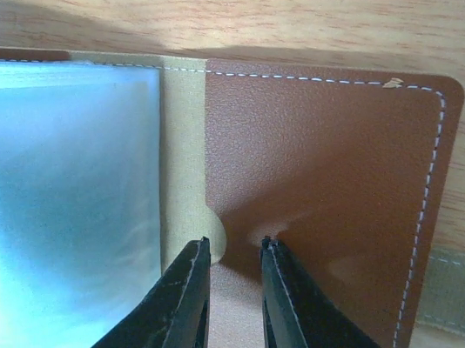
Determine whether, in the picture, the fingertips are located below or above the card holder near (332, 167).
below
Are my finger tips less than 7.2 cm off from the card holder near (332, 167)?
yes
